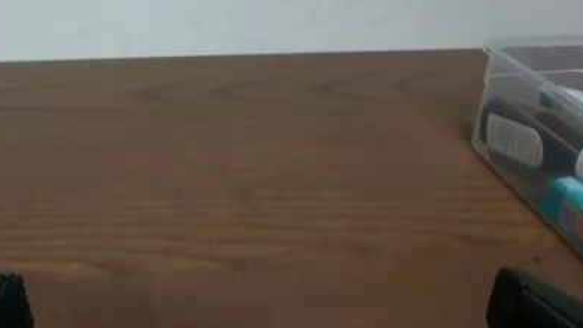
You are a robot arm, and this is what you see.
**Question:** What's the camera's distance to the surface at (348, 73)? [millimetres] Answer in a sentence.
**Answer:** From the lens, the surface at (348, 73) is about 579 millimetres away.

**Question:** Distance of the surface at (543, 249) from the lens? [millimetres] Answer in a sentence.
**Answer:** Looking through the camera, the surface at (543, 249) is about 361 millimetres away.

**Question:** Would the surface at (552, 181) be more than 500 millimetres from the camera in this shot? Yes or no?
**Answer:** No

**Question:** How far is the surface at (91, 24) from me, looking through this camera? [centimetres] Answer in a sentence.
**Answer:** The surface at (91, 24) appears at a camera distance of 54.4 centimetres.

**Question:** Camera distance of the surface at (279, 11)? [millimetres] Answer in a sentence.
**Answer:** The surface at (279, 11) has a depth from the camera of 578 millimetres.

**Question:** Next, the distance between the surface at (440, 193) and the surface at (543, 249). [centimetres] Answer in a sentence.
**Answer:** The 3D distance between the surface at (440, 193) and the surface at (543, 249) comes to 8.1 centimetres.

